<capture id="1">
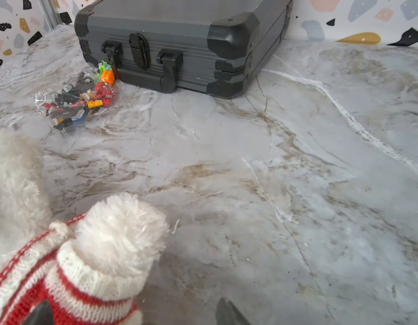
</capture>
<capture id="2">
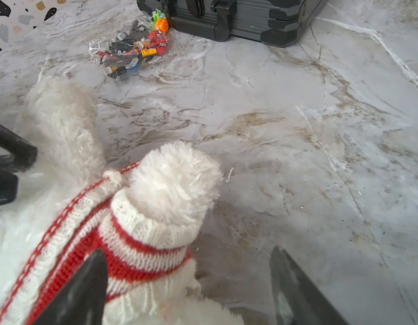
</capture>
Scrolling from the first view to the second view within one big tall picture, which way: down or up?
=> down
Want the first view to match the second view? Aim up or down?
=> down
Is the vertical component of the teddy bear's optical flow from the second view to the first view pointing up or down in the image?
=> down
